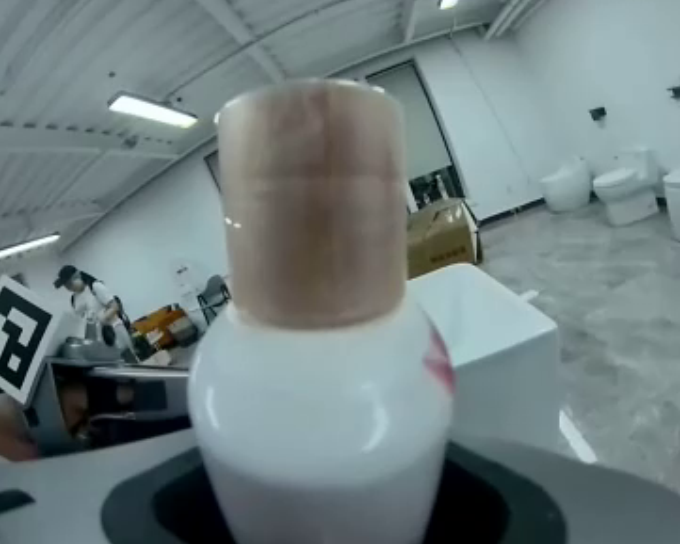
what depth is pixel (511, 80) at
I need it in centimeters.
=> approximately 335.2 cm
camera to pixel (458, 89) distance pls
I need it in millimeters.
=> approximately 3595 mm
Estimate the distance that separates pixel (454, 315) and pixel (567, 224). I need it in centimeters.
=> approximately 244.3 cm
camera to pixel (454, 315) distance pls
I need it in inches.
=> approximately 53.1 in
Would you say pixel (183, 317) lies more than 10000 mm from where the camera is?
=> no
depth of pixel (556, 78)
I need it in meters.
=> approximately 2.779 m
